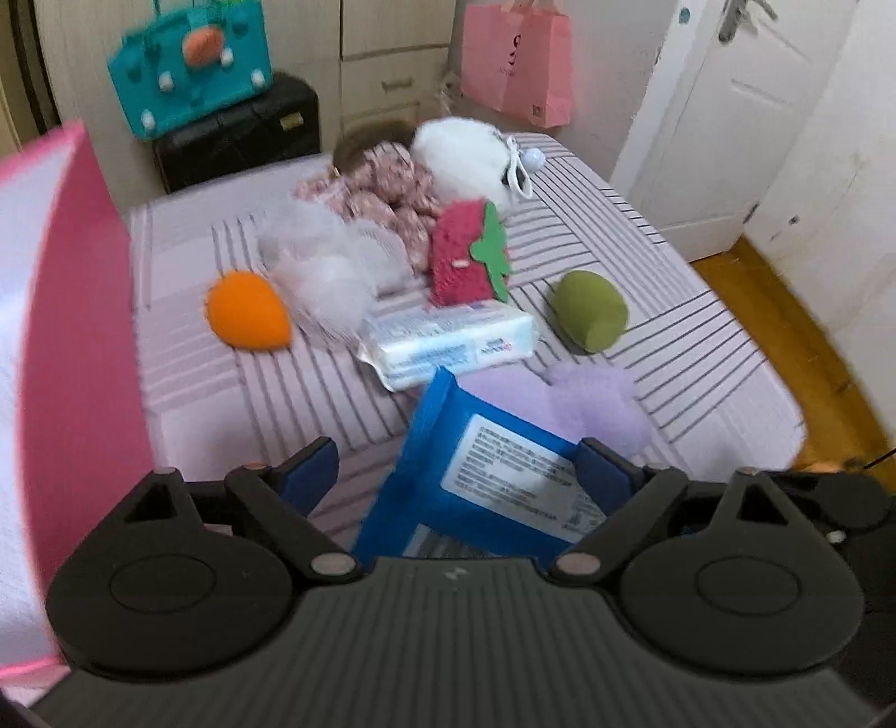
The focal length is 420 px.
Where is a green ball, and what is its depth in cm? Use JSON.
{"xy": [589, 307], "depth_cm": 22.5}
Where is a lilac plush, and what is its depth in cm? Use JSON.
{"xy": [580, 400], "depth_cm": 18.1}
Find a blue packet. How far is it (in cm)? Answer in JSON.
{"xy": [480, 481], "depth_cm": 14.5}
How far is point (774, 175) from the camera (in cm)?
109.0
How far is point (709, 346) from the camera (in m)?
0.26
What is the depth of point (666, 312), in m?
0.28
